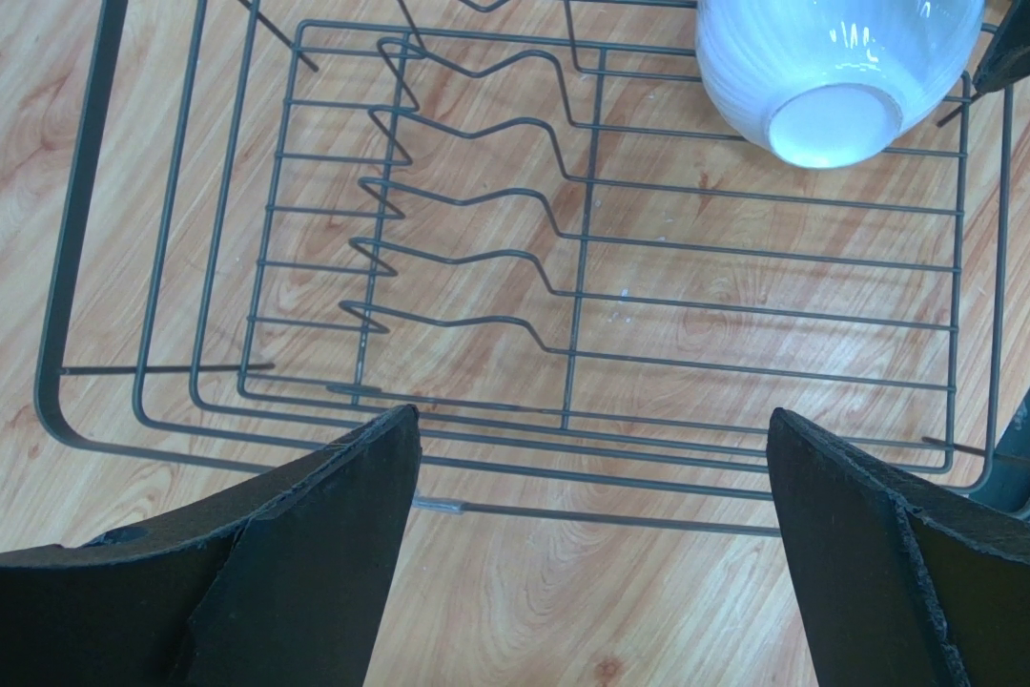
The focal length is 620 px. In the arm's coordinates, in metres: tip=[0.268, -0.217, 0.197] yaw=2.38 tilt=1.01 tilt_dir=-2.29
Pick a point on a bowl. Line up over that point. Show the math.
Bowl: at (831, 72)
Going straight down, the gripper lands at: (619, 429)
Offset right in the picture ≈ 0.085 m
Offset up in the picture ≈ 0.138 m
Picture right, in the arm's axes = (cos(yaw), sin(yaw)) = (cos(2.38), sin(2.38)) = (-0.724, 0.690)
Picture up, in the arm's axes = (-sin(yaw), cos(yaw)) = (-0.690, -0.724)
Move = offset right × picture right + offset up × picture up = 0.085 × (-0.724, 0.690) + 0.138 × (-0.690, -0.724) = (-0.157, -0.041) m
New position = tip + move = (0.268, -0.217) + (-0.157, -0.041) = (0.111, -0.258) m
Distance to move = √((-0.157)² + (-0.041)²) = 0.162 m
Already lined up (within 0.02 m)? 0.162 ≥ 0.02, so no
